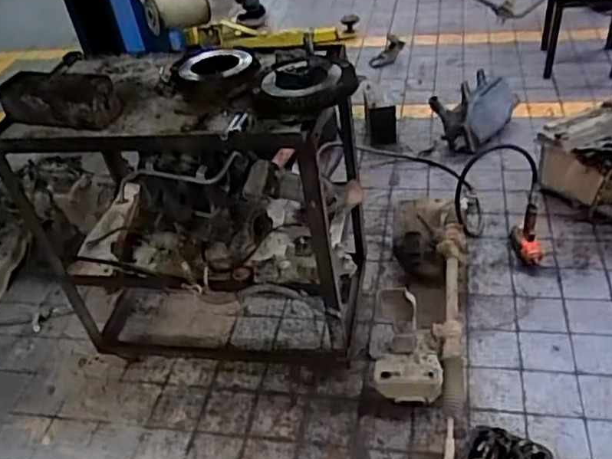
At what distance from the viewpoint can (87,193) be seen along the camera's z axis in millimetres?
2331

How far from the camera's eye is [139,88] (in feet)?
5.250

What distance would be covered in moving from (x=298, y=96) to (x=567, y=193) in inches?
55.56

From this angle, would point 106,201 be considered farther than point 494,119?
No

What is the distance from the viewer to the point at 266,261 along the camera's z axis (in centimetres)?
168.5

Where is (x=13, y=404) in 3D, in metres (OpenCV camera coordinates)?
(-0.932, 0.560, 1.921)

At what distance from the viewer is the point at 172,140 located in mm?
1362

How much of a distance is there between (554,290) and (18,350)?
184.3 cm

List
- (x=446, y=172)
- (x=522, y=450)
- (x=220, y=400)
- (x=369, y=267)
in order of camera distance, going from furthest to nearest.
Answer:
(x=446, y=172) > (x=369, y=267) > (x=220, y=400) > (x=522, y=450)

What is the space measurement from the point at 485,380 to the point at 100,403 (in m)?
1.179

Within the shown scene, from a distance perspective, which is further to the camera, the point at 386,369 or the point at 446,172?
the point at 446,172

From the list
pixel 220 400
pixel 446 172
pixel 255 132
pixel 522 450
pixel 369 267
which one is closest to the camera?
pixel 255 132

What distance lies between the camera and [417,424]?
1682 mm

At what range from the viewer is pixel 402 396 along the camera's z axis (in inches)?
63.56

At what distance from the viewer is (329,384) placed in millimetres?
1818

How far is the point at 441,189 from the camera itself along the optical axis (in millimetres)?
2544

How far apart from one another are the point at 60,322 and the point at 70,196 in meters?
0.485

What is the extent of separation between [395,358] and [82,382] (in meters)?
1.030

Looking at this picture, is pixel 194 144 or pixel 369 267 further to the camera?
pixel 369 267

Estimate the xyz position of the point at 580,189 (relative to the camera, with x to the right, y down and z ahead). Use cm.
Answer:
(103.7, -15.0, 227.7)

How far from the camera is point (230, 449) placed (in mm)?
1705

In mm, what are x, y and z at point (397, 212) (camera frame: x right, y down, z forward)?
(322, -59, 2123)

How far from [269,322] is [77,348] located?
67.2 cm
